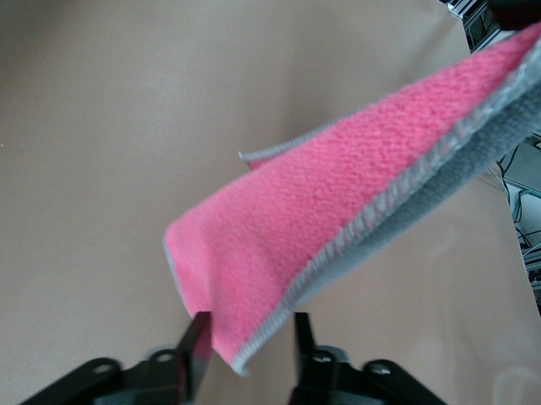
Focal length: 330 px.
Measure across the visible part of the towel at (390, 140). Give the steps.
True size ≈ 21.6 cm
Opposite edges: (187, 309), (522, 31)
Size in the image = √((522 − 187)² + (309 − 31)²) = 435 px
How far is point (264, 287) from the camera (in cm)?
15.1
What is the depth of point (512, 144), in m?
0.112
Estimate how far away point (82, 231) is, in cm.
45.4
